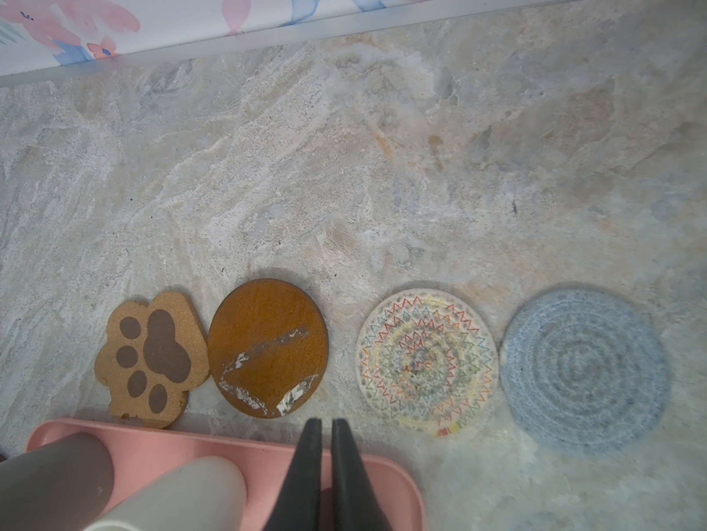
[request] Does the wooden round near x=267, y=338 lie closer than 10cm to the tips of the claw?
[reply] No.
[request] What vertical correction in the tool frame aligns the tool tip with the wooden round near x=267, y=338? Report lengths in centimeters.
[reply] down 8.2
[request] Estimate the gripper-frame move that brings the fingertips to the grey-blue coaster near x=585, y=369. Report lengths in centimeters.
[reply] right 18.5, down 7.2, forward 10.1
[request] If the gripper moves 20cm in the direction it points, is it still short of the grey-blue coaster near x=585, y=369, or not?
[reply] No.
